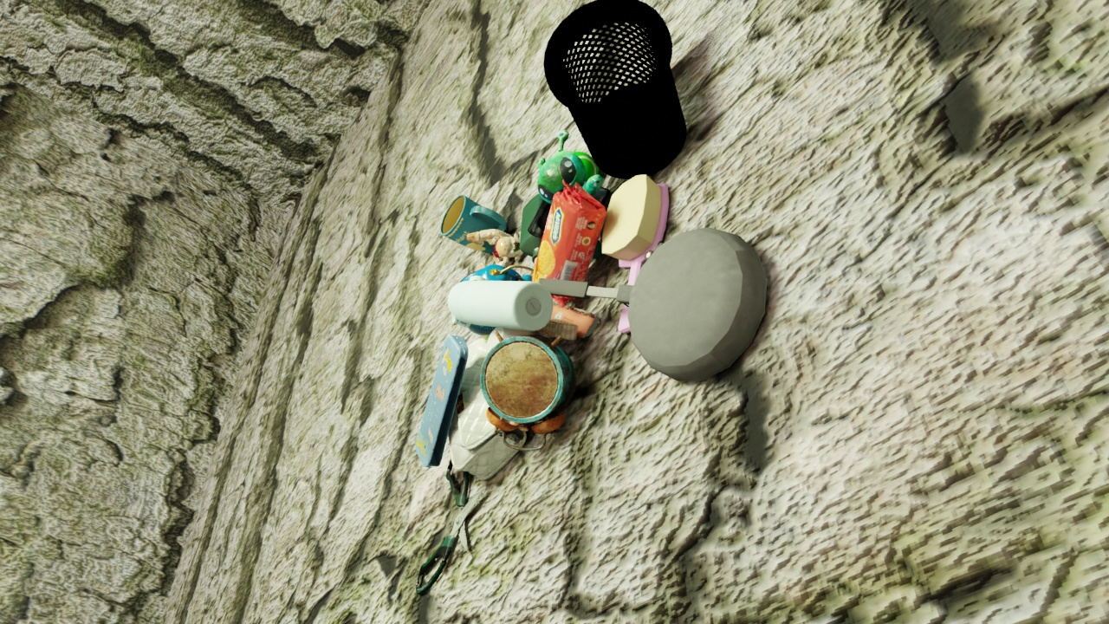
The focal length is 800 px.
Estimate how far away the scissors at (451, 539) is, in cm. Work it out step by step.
Edge pixels: (461, 472), (427, 593)
Real size parallel to the image plane ≈ 19.0 cm
Size in the image = √((461 − 427)² + (593 − 472)²) = 126 px
Depth = focal length × real size ÷ size in the image = 800 × 19.0 ÷ 126 = 120.6 cm
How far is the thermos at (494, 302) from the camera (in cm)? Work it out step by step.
Edge pixels: (447, 296), (552, 309)
Real size parallel to the image plane ≈ 14.8 cm
Size in the image = √((552 − 447)² + (309 − 296)²) = 106 px
Depth = focal length × real size ÷ size in the image = 800 × 14.8 ÷ 106 = 111.7 cm
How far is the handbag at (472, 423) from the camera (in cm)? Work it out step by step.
Edge pixels: (468, 343), (489, 479)
Real size parallel to the image plane ≈ 20.4 cm
Size in the image = √((489 − 468)² + (479 − 343)²) = 138 px
Depth = focal length × real size ÷ size in the image = 800 × 20.4 ÷ 138 = 118.3 cm
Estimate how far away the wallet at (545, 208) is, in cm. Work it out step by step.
Edge pixels: (527, 230), (609, 189)
Real size parallel to the image plane ≈ 14.2 cm
Size in the image = √((609 − 527)² + (230 − 189)²) = 92 px
Depth = focal length × real size ÷ size in the image = 800 × 14.2 ÷ 92 = 123.5 cm
